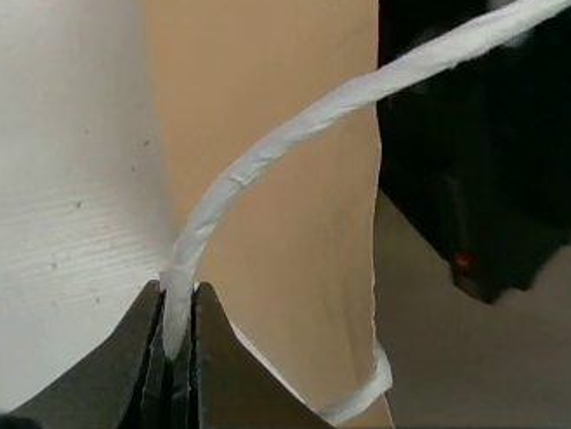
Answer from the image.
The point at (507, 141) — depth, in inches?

That's 6.5 inches.

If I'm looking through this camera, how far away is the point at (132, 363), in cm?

The camera is 9.7 centimeters from the point at (132, 363).

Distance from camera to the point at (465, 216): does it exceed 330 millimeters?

no

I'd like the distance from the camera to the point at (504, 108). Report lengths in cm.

The depth is 15.9 centimeters.

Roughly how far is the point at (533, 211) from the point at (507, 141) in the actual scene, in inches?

Just about 0.9 inches.

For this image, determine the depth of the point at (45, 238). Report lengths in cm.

36.0 centimeters from the camera.

